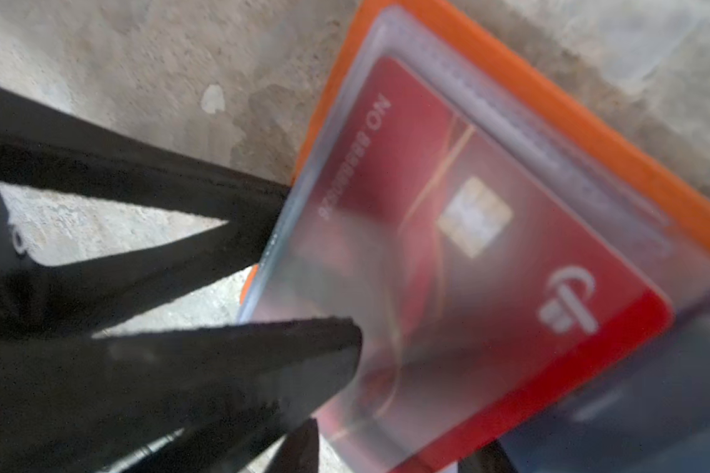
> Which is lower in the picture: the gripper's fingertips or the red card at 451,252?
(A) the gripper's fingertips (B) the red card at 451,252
A
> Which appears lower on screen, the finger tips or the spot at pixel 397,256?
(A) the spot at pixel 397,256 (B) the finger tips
B
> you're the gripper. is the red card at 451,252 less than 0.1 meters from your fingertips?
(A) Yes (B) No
A
